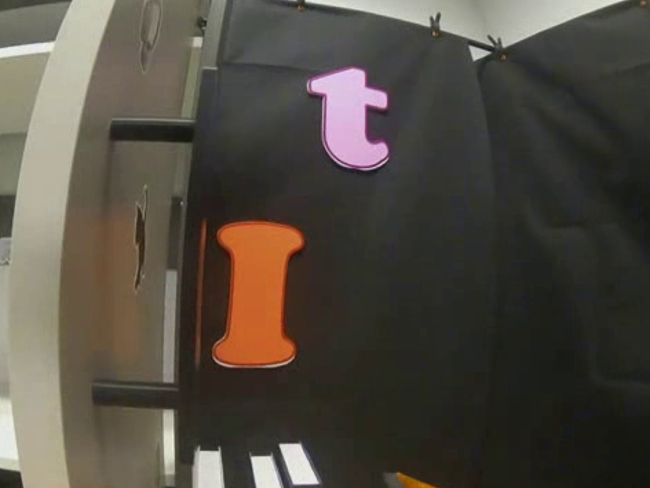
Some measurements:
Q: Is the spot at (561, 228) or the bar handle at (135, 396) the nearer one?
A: Going with the bar handle at (135, 396).
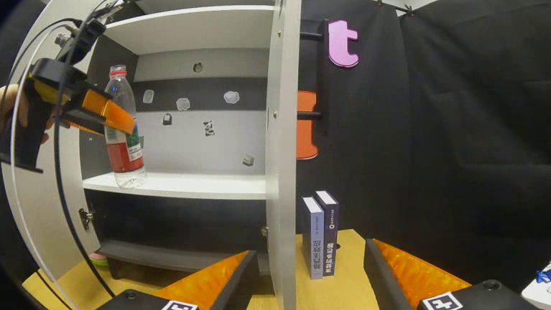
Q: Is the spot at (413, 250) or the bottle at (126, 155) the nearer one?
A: Going with the bottle at (126, 155).
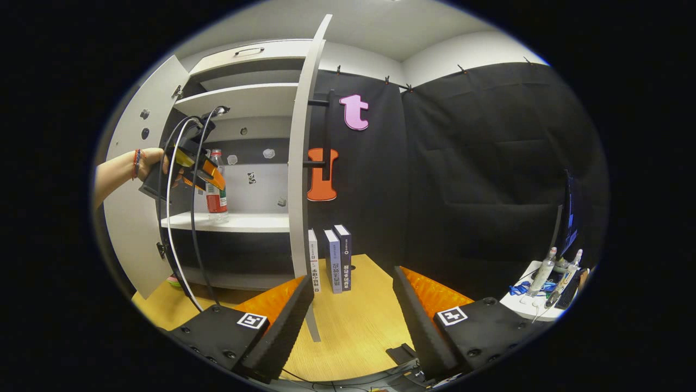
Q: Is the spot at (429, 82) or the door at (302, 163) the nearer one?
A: Going with the door at (302, 163).
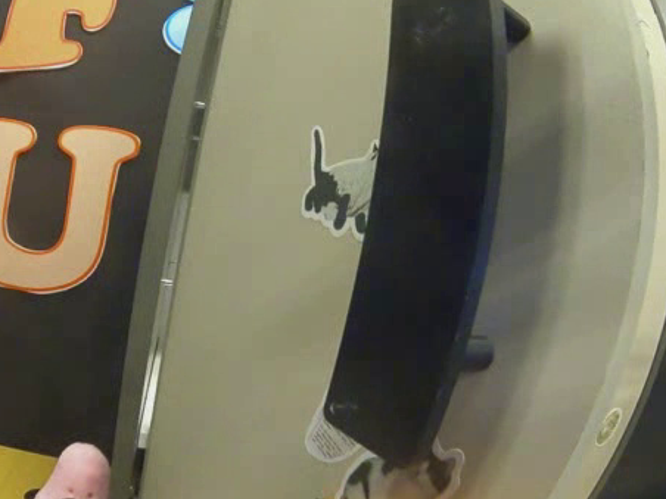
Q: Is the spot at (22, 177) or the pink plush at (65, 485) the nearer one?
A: Going with the pink plush at (65, 485).
